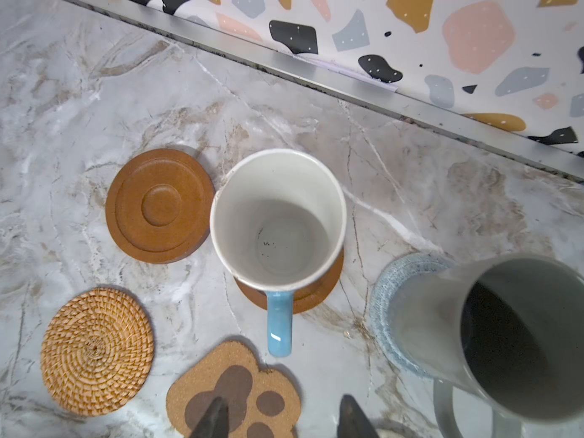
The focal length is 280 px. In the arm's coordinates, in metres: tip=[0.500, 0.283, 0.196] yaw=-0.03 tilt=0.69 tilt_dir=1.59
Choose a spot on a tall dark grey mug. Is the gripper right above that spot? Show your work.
Tall dark grey mug: at (532, 337)
Where the gripper would land: (292, 354)
Gap right in the picture ~ 0.151 m
Gap up in the picture ~ 0.021 m
Picture right, in the arm's axes = (cos(yaw), sin(yaw)) = (cos(-0.03), sin(-0.03)) = (1.000, -0.030)
Picture up, in the arm's axes = (-sin(yaw), cos(yaw)) = (0.030, 1.000)
Move = gap right * picture right + gap up * picture up = 0.151 * (1.000, -0.030) + 0.021 * (0.030, 1.000) = (0.152, 0.016) m
New position = tip + move = (0.500, 0.283) + (0.152, 0.016) = (0.652, 0.299) m
Distance to move = sqrt(0.152**2 + 0.016**2) = 0.153 m
Lined up (within 0.02 m)? 0.153 >= 0.02, so no
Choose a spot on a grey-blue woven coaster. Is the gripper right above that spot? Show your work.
Grey-blue woven coaster: at (384, 298)
Where the gripper would land: (292, 354)
Gap right in the picture ~ 0.085 m
Gap up in the picture ~ 0.048 m
Picture right, in the arm's axes = (cos(yaw), sin(yaw)) = (cos(-0.03), sin(-0.03)) = (1.000, -0.030)
Picture up, in the arm's axes = (-sin(yaw), cos(yaw)) = (0.030, 1.000)
Move = gap right * picture right + gap up * picture up = 0.085 * (1.000, -0.030) + 0.048 * (0.030, 1.000) = (0.086, 0.045) m
New position = tip + move = (0.500, 0.283) + (0.086, 0.045) = (0.586, 0.328) m
Distance to move = sqrt(0.086**2 + 0.045**2) = 0.097 m
Lined up (within 0.02 m)? 0.097 >= 0.02, so no
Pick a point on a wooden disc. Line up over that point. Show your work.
Wooden disc: at (323, 288)
Where the gripper would land: (292, 354)
Gap right in the picture ~ 0.028 m
Gap up in the picture ~ 0.056 m
Picture right, in the arm's axes = (cos(yaw), sin(yaw)) = (cos(-0.03), sin(-0.03)) = (1.000, -0.030)
Picture up, in the arm's axes = (-sin(yaw), cos(yaw)) = (0.030, 1.000)
Move = gap right * picture right + gap up * picture up = 0.028 * (1.000, -0.030) + 0.056 * (0.030, 1.000) = (0.030, 0.055) m
New position = tip + move = (0.500, 0.283) + (0.030, 0.055) = (0.530, 0.338) m
Distance to move = sqrt(0.030**2 + 0.055**2) = 0.063 m
Lined up to begin with (within 0.02 m)? 0.063 >= 0.02, so no
